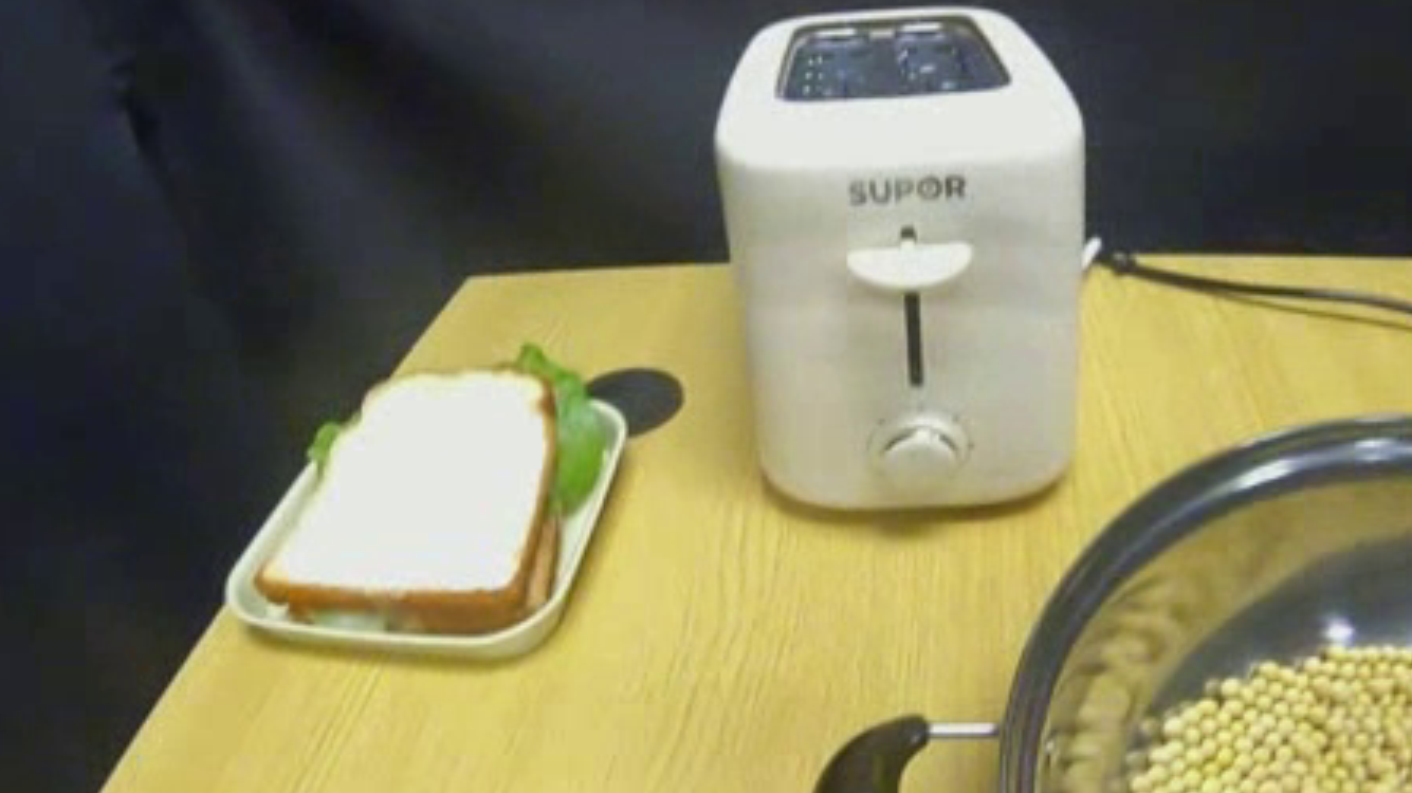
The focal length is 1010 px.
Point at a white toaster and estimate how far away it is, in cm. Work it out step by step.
Location: (893, 112)
Endpoints: (733, 264), (1081, 250)
Span in pixels = √((1081 - 733)² + (264 - 250)²) = 348 px
Physical span ≈ 10.6 cm
Depth = focal length × physical span / span in pixels = 1010 × 10.6 / 348 = 30.8 cm
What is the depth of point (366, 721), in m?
0.30
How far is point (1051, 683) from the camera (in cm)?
21.3
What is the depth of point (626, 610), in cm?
33.6
